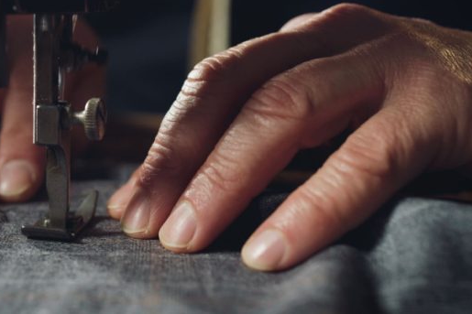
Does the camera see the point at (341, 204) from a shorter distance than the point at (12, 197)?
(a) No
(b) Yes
(b) Yes
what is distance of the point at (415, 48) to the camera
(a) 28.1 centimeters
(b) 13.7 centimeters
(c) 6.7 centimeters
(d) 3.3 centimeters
(a) 28.1 centimeters
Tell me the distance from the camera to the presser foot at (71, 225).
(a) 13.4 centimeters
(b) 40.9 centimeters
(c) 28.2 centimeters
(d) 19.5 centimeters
(c) 28.2 centimeters
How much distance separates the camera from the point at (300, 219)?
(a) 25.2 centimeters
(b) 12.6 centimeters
(a) 25.2 centimeters
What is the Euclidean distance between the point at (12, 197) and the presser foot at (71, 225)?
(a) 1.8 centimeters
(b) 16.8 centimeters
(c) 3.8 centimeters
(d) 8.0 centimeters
(c) 3.8 centimeters
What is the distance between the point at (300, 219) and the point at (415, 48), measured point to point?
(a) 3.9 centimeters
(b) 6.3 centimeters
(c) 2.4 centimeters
(b) 6.3 centimeters
